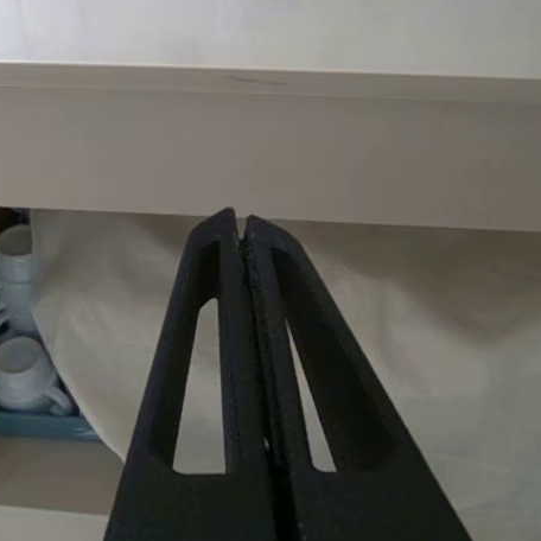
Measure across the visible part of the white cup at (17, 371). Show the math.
Actual size ~ 7.9 cm
Opposite edges: (3, 343), (38, 410)
Apparent size = sqrt((38 - 3)**2 + (410 - 343)**2) = 76 px
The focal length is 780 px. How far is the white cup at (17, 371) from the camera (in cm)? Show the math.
Depth = focal length * actual size / apparent size = 780 * 7.9 / 76 = 81.1 cm
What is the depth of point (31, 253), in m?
0.78
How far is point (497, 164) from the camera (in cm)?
42.4
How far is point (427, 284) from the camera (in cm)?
68.1
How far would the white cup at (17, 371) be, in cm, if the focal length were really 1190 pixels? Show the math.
Depth = focal length * actual size / apparent size = 1190 * 7.9 / 76 = 123.7 cm
